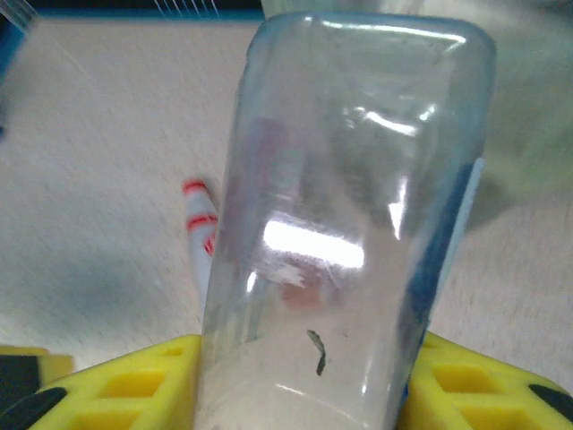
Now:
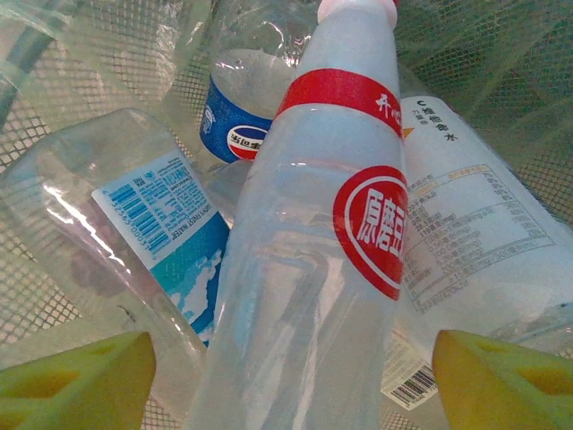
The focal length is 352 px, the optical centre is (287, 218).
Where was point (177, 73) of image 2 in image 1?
out of view
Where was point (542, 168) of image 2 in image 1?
out of view
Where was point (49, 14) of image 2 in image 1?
out of view
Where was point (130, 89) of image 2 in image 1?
out of view
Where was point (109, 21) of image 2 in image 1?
out of view
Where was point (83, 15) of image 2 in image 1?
out of view
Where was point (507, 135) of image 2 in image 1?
out of view
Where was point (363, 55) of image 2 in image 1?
out of view
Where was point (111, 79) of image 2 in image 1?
out of view
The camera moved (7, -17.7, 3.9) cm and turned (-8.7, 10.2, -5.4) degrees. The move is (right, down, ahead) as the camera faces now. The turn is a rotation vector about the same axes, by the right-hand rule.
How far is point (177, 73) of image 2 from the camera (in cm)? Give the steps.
Match in image 1: out of view, so can't triangulate
Depth ≈ 18.1 cm
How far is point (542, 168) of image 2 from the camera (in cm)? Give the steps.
Match in image 1: out of view, so can't triangulate
Depth ≈ 19.3 cm
